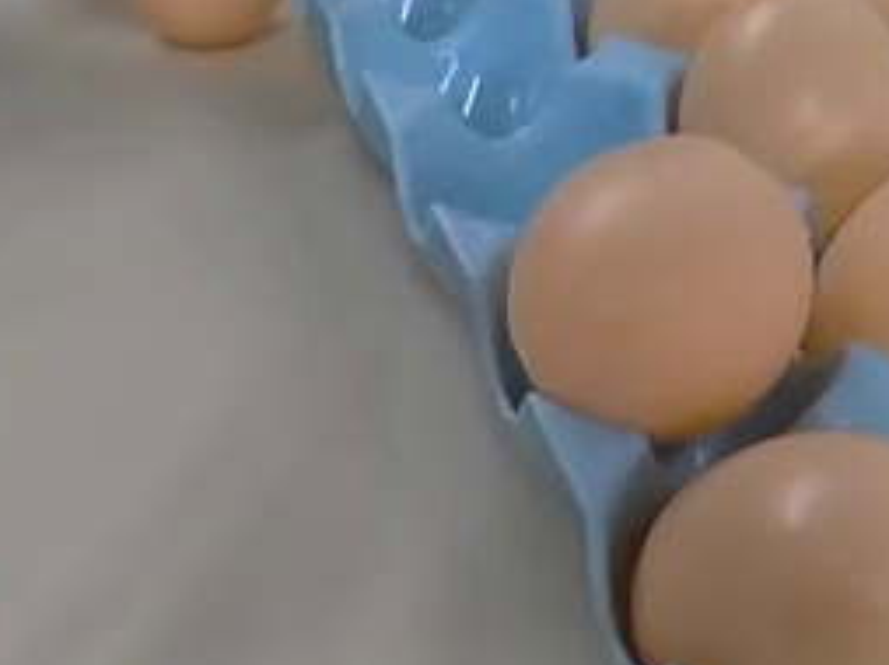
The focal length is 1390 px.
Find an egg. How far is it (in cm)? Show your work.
Pixel: (663, 271)
Edge pixels: (532, 218), (795, 349)
Size in the image = √((795 − 532)² + (349 − 218)²) = 294 px
Real size ≈ 4.1 cm
Distance from the camera = focal length × real size / size in the image = 1390 × 4.1 / 294 = 19.4 cm
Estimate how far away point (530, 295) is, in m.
0.194
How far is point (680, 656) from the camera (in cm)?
16.9
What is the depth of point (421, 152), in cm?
24.0
